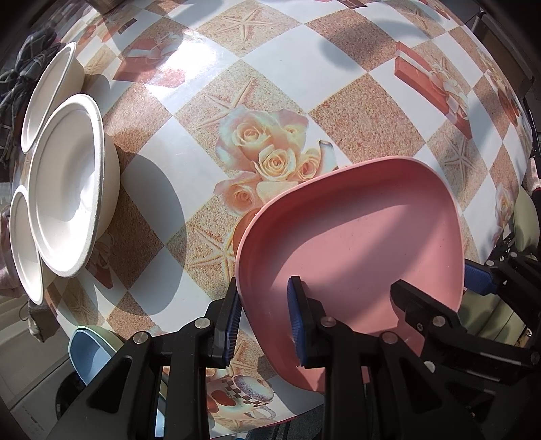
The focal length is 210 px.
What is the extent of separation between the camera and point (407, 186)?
102mm

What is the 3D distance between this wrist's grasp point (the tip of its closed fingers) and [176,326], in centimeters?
7.9

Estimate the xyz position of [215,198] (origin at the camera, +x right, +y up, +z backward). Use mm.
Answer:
(-30, 19, -123)

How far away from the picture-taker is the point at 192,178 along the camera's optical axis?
0.399ft

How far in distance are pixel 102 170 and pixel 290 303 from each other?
0.121 m

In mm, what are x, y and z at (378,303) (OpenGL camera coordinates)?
(75, -49, -119)

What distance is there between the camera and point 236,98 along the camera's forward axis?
0.113 metres

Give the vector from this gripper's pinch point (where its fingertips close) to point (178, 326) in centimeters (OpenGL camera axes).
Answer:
(-6.6, -3.8, -0.7)

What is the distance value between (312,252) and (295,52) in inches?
5.41

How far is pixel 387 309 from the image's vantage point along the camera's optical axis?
11.8cm

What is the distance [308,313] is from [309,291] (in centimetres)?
4.1

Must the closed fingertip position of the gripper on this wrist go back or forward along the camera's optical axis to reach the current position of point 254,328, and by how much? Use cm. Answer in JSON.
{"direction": "back", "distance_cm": 2.0}

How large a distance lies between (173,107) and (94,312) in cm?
20.7

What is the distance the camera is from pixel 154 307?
0.138 meters

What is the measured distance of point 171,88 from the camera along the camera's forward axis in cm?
11.4

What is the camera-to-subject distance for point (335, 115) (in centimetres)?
11.0

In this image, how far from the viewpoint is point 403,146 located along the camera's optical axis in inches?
4.25

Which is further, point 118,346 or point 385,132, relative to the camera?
point 118,346

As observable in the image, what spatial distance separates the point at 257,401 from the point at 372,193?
0.193 m

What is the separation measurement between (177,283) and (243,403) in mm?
132

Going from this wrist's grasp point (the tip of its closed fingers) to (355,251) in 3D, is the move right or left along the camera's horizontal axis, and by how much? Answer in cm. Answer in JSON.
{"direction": "right", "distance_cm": 5.5}

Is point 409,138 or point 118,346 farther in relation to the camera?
point 118,346

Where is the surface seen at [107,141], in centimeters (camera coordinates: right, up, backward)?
(-10.1, 5.7, -9.5)

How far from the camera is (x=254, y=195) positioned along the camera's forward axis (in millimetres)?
121
